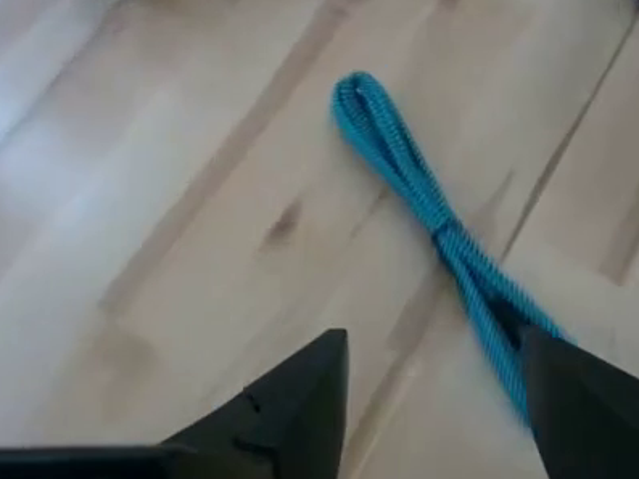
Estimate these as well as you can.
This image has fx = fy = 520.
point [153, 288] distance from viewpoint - 8.8 inches
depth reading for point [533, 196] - 8.1 inches
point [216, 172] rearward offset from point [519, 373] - 2.7 inches
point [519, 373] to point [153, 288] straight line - 5.8 inches
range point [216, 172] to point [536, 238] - 5.5 inches
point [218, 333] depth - 8.3 inches
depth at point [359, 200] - 8.7 inches
